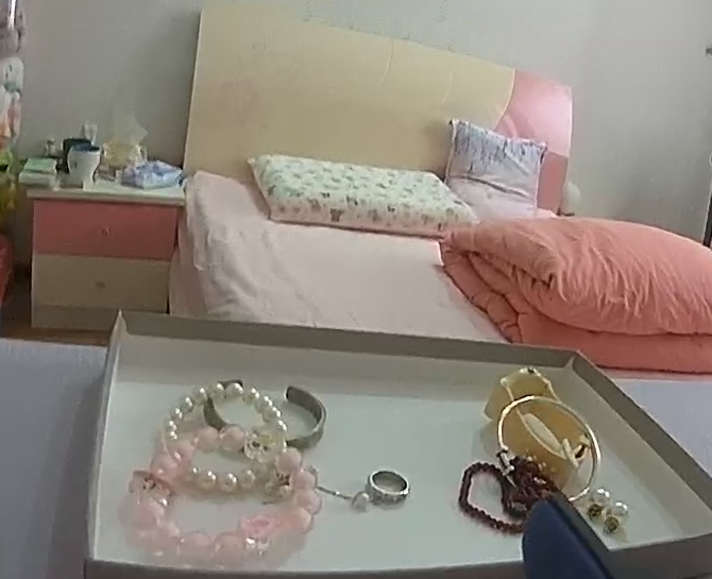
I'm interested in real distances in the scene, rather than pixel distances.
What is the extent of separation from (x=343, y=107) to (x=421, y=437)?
6.493ft

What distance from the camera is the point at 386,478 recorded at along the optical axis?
328 mm

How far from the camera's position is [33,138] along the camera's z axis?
1957 mm

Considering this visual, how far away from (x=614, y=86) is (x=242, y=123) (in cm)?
166.1

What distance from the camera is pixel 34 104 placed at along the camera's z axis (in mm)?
1922

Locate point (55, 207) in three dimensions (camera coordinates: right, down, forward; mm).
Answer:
(-869, -250, 1757)

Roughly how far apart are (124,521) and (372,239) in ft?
5.342

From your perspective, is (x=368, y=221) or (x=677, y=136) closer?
(x=368, y=221)

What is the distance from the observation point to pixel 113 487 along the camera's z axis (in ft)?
0.888

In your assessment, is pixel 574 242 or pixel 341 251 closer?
pixel 574 242

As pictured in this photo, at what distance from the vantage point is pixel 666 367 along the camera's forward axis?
1398 millimetres

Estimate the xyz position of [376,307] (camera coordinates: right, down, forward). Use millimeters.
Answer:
(45, 38, 1400)

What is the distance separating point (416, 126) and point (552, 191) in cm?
64.0

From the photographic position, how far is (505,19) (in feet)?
7.801

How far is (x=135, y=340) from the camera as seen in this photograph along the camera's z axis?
374mm

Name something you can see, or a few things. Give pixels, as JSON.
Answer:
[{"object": "silver ring", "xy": [387, 483]}, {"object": "silver cuff", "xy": [302, 414]}]

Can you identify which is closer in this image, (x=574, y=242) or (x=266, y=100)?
(x=574, y=242)

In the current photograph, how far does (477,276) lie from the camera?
161.4 centimetres
